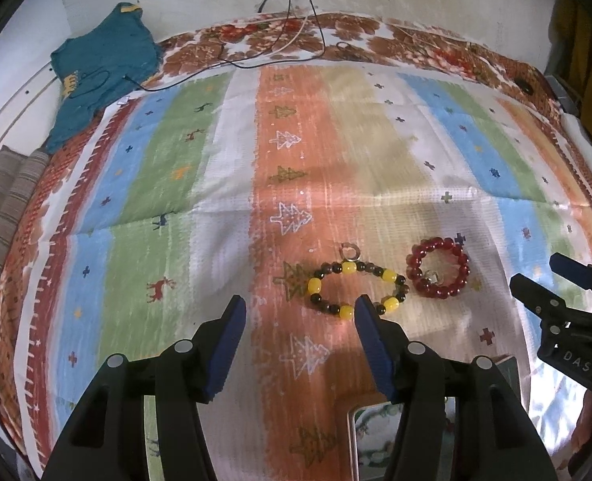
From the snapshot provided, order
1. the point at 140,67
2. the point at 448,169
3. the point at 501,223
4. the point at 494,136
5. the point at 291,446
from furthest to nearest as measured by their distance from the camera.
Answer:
the point at 140,67
the point at 494,136
the point at 448,169
the point at 501,223
the point at 291,446

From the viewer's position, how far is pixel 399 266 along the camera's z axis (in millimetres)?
227

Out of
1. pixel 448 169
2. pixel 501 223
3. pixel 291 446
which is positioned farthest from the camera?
pixel 448 169

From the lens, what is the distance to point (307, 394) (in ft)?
0.553

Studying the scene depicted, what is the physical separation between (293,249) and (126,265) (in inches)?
7.54

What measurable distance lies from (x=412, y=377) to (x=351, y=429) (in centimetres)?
14.1

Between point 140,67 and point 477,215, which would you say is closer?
point 477,215

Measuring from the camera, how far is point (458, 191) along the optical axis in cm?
25.5

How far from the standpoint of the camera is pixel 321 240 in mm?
241

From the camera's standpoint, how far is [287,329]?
0.195 meters

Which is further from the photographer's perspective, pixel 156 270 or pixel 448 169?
pixel 448 169

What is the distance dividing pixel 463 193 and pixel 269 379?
303mm

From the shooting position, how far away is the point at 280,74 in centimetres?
41.2

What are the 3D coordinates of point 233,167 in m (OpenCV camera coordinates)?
(-0.078, -0.091, 0.290)

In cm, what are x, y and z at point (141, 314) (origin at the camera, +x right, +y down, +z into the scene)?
(-15.6, 7.4, 20.2)

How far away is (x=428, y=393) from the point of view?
0.052 meters

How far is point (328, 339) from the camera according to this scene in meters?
0.194

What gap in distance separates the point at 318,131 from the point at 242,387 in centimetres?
32.1

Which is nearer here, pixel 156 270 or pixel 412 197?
pixel 156 270

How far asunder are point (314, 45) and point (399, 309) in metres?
0.657

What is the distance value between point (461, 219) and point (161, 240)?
346 mm

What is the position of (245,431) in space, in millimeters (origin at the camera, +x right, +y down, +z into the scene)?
(-41, 152, 147)

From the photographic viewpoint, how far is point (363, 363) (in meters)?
0.184
